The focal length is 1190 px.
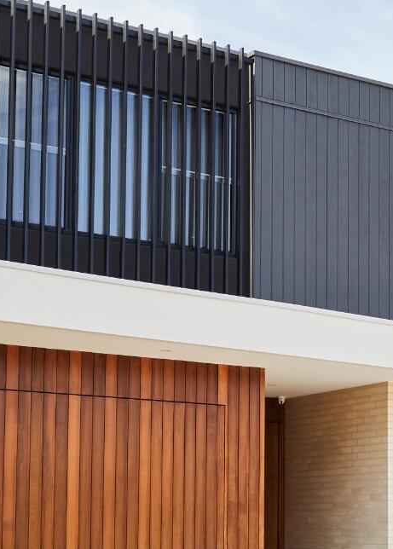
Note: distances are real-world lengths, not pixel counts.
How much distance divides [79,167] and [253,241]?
2.80 metres

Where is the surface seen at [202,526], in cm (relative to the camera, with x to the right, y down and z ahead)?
(6, 264, 1255)

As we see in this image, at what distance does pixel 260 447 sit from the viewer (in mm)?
13079

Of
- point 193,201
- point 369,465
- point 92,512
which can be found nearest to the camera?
point 92,512

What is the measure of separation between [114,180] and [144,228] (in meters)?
0.77

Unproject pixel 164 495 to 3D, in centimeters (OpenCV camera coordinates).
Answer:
(-34, 228, 1234)

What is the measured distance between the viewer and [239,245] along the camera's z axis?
1713 centimetres

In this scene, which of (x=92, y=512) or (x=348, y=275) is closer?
(x=92, y=512)

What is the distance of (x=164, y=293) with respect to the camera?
1145 cm

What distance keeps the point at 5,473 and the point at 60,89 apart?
6.38 metres

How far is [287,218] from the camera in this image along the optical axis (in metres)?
17.5

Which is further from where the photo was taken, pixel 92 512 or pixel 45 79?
pixel 45 79

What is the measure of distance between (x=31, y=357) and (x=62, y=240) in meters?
4.36

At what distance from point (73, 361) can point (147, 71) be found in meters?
6.08

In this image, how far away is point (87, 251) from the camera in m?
16.0

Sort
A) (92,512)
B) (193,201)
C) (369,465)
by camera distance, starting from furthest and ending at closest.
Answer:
(193,201) > (369,465) > (92,512)

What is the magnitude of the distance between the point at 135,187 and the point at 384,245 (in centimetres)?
425

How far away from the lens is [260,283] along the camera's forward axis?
56.1ft

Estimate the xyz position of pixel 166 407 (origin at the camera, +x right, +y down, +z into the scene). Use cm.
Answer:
(-31, 139, 1242)

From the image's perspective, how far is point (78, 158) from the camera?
16.0m

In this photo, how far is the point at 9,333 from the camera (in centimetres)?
1097

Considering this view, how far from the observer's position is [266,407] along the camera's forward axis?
1641 cm

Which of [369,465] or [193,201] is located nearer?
[369,465]
